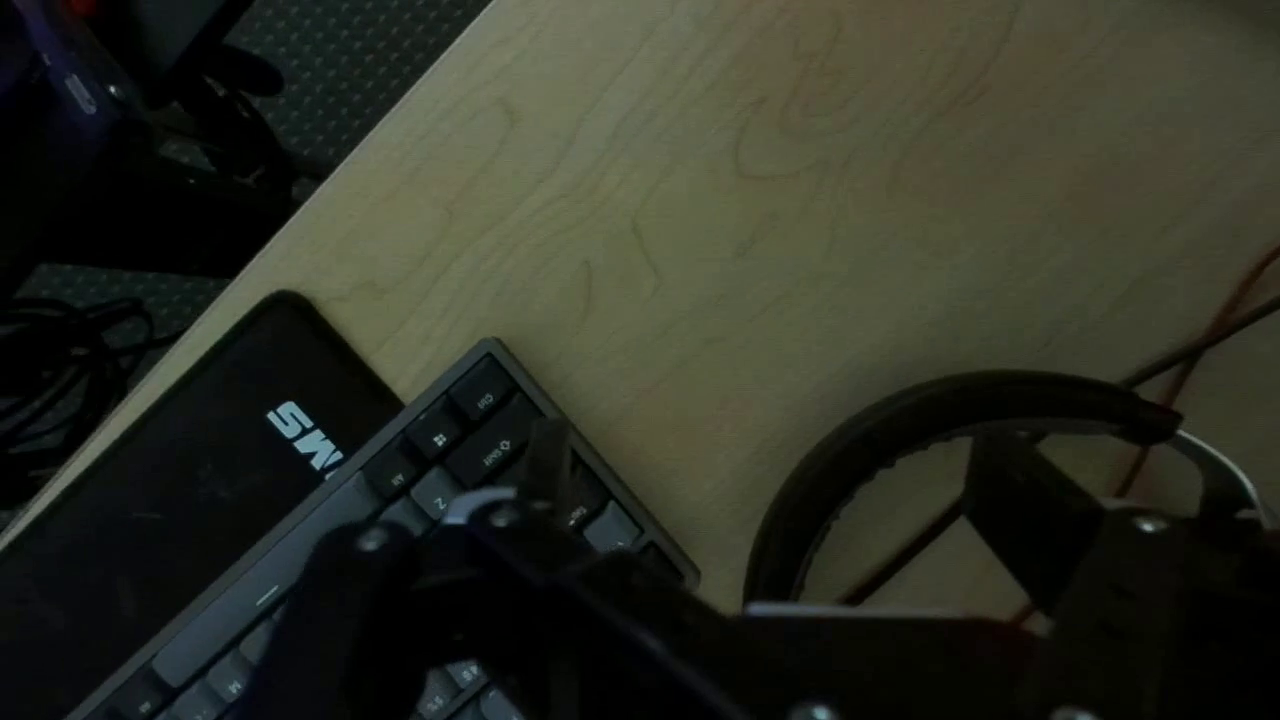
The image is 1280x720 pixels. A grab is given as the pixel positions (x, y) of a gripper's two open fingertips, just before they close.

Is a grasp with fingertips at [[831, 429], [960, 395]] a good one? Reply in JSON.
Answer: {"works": false, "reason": "too_narrow"}

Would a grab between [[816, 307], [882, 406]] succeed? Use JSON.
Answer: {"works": false, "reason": "finger_hits_object"}

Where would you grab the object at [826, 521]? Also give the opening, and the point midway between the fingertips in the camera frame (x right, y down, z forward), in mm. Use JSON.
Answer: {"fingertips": [[875, 360], [918, 464]], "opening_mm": 47, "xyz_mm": [106, 20, 301]}

